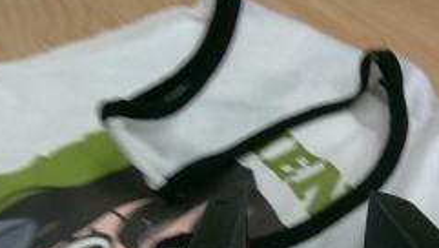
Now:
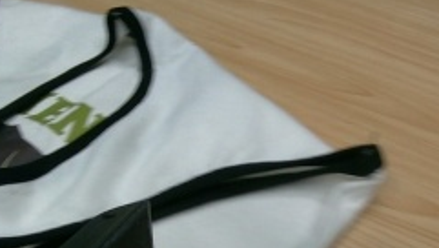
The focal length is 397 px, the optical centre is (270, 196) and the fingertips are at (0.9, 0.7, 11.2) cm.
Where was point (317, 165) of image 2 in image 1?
out of view
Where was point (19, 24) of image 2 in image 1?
[260, 37]
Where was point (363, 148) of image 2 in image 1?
out of view
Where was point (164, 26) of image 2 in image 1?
[424, 83]
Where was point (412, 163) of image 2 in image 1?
out of view
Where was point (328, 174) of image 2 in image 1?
out of view
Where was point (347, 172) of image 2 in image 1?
out of view
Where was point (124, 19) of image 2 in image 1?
[381, 64]
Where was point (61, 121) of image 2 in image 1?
[304, 180]
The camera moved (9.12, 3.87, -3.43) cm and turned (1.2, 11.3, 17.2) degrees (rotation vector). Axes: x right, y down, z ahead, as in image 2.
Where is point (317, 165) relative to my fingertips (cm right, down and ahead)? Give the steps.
Match in image 1: out of view, so can't triangulate
Depth ≈ 17.9 cm
Right of the camera = (x - centre x) * depth / focal length = (317 - 270) * 17.9 / 397 = 2.1 cm
Down from the camera = (y - centre y) * depth / focal length = (165 - 196) * 17.9 / 397 = -1.4 cm
Offset = (right, down, depth) - fingertips = (2.1, -1.4, 17.9) - (0.9, 0.7, 11.2) = (1.2, -2.1, 6.7) cm
Between the fingers? no
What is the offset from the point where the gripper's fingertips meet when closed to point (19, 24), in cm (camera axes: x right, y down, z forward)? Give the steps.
Match in image 1: (260, 37)
Lens distortion: small
Corrected for the turn = (260, 37) rotated by (-1.2, -11.3, -17.2) degrees = (134, 63)
Shift in x = 134 - 19 = 115 px
Pixels from centre = 134 - 270 = -136 px
Depth = (focal length * move right - pixels from centre * move ahead) / shift = (397 * 9.12 - (-136) * (-3.43)) / 115 = (3620.64 - 466.48) / 115 = 3154.16 / 115 = 27.4 cm
Right of the camera ≈ -17.5 cm
Down from the camera ≈ -12.0 cm
Offset = (right, down, depth) - fingertips = (-17.5, -12.0, 27.4) - (0.9, 0.7, 11.2) = (-18.4, -12.7, 16.2) cm
Between the fingers? no
